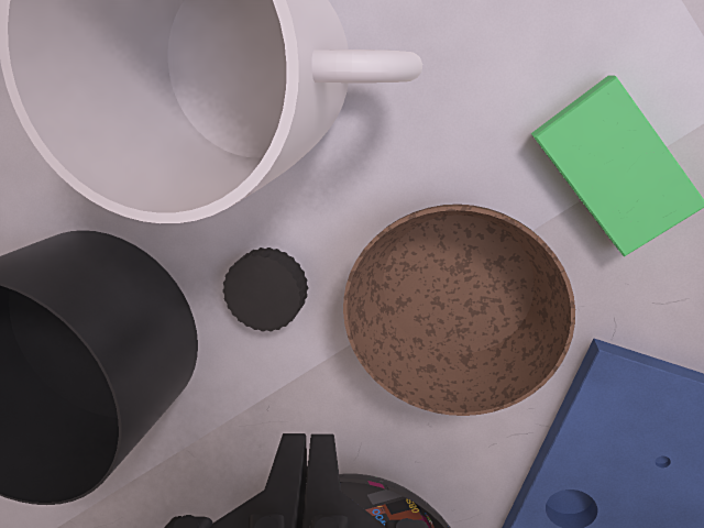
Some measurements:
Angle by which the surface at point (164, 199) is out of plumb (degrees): 1
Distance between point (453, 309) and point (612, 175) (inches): 3.7
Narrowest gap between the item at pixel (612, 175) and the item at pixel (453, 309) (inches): 1.0
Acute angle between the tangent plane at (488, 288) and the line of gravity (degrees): 90
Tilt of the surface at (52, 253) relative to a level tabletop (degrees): 90
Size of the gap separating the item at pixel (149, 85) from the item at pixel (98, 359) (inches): 2.7
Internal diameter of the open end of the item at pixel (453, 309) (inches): 3.7
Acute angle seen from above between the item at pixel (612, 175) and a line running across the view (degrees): 50
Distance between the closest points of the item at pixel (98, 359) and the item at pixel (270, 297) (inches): 1.2
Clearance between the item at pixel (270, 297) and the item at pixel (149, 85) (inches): 1.7
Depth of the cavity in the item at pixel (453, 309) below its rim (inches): 1.4
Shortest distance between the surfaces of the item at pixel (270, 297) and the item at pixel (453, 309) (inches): 1.3
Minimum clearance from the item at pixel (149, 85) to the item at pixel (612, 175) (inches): 2.3
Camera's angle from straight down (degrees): 22
